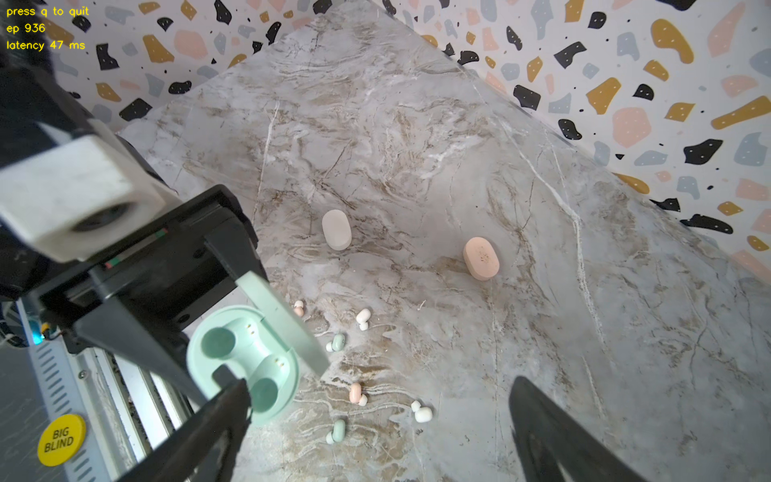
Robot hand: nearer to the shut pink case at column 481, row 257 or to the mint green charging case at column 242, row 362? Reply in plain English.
the mint green charging case

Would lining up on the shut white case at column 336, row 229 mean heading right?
nope

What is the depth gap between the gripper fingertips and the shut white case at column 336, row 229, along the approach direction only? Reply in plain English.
Roughly 0.312 metres ahead of the tips.

